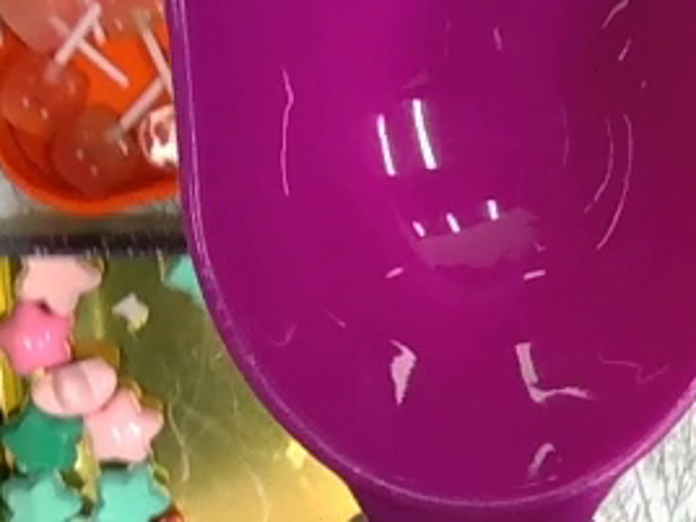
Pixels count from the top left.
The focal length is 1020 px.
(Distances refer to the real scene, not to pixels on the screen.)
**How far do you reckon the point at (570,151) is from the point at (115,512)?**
25.6 centimeters

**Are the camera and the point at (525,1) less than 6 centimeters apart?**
no

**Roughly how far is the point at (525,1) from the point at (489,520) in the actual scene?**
5.2 centimeters

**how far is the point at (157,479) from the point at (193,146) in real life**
25.0 centimeters

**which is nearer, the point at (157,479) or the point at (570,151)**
the point at (570,151)

